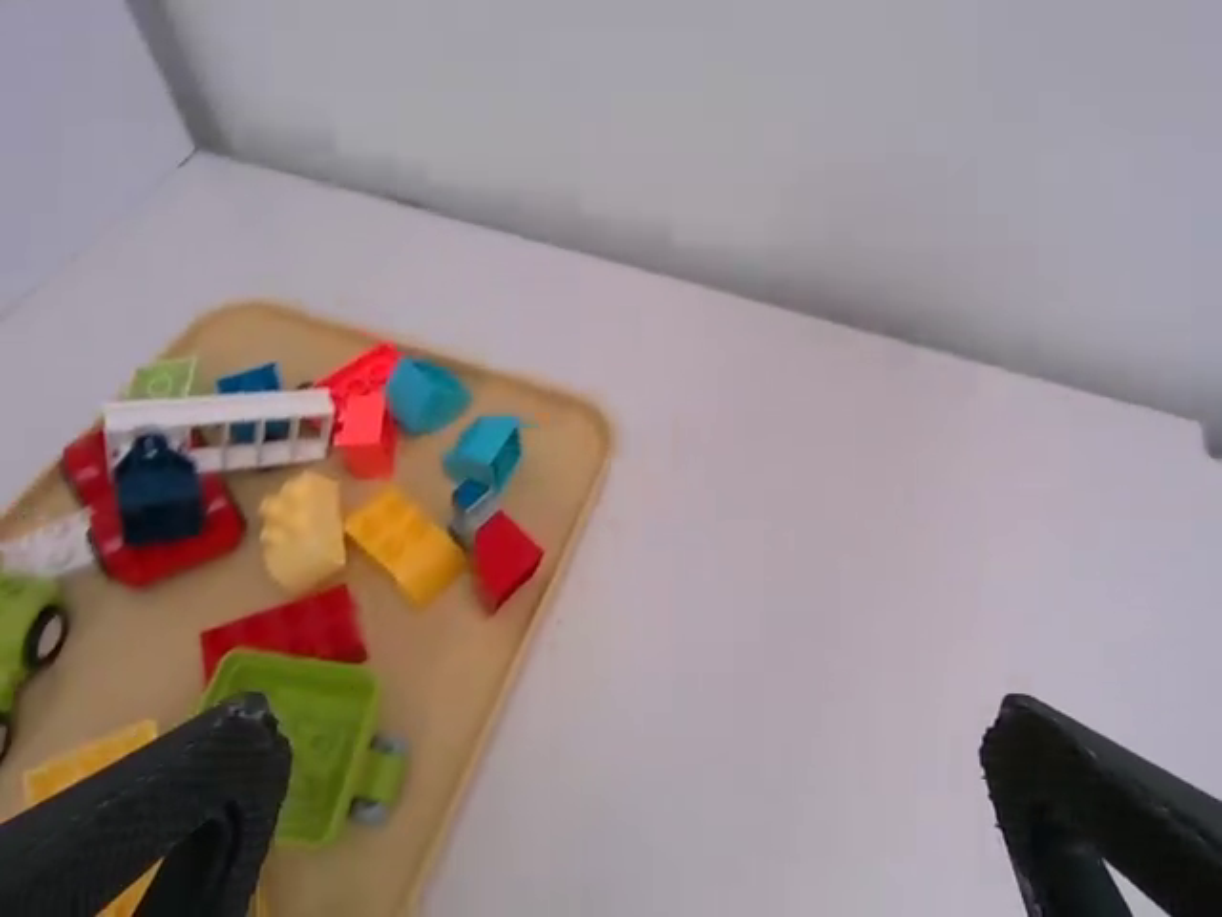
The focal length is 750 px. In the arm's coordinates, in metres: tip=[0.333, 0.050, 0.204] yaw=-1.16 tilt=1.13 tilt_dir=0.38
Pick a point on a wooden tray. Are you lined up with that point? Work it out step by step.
Wooden tray: pixel (443, 669)
Where the gripper would land if it went straight down: below the picture
Offset right in the picture ≈ -0.072 m
Offset up in the picture ≈ 0.108 m
Picture right, in the arm's axes = (cos(yaw), sin(yaw)) = (cos(-1.16), sin(-1.16)) = (0.399, -0.917)
Picture up, in the arm's axes = (-sin(yaw), cos(yaw)) = (0.917, 0.399)
Move = offset right × picture right + offset up × picture up = -0.072 × (0.399, -0.917) + 0.108 × (0.917, 0.399) = (0.070, 0.109) m
Goal = tip + move = (0.333, 0.050) + (0.070, 0.109) = (0.403, 0.159) m
Distance to move = √(0.070² + 0.109²) = 0.130 m
Lined up (within 0.02 m)? 0.130 ≥ 0.02, so no
